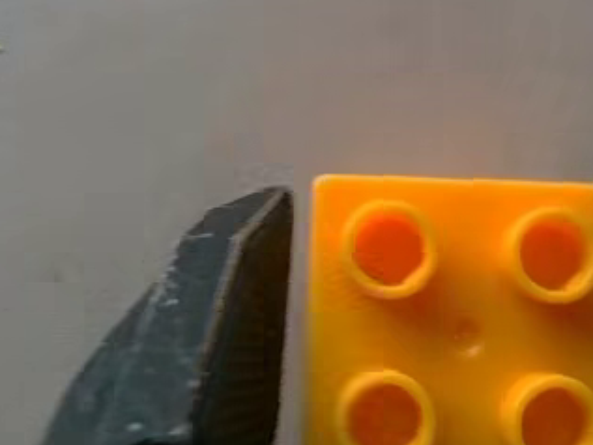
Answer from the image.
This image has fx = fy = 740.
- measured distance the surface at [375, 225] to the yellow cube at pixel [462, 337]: 1.6 cm
